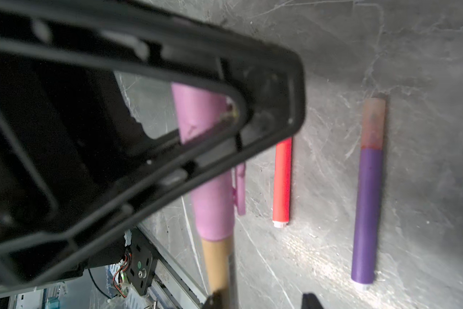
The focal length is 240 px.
Input: Is 'go right' good advice for getting the gripper to the purple pen at 369,200, judging by the camera view?
Output: yes
Input: If the purple pen at 369,200 were slid straight toward the red pen at 282,160, would it move right or left across the image?
Output: left
